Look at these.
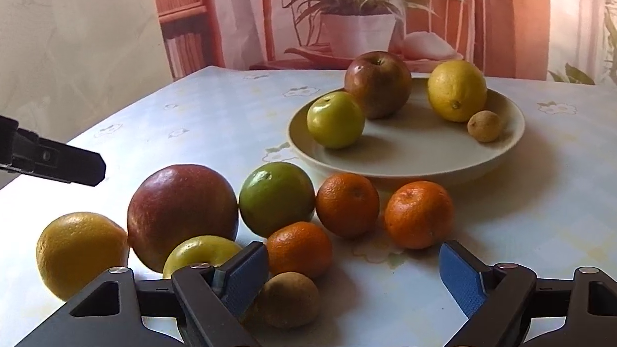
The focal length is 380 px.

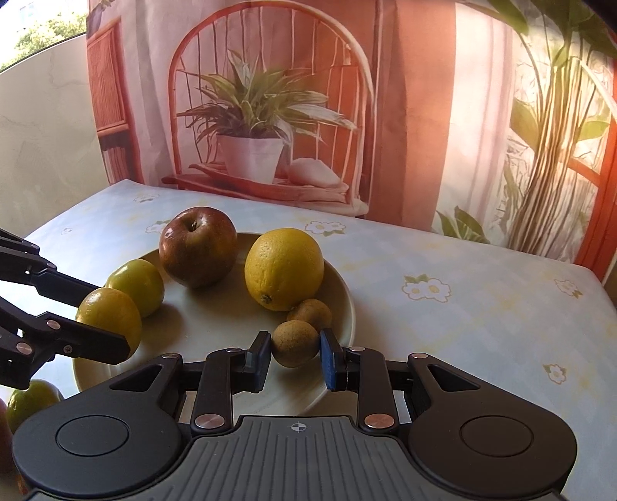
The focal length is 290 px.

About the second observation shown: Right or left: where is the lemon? left
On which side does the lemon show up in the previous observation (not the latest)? right
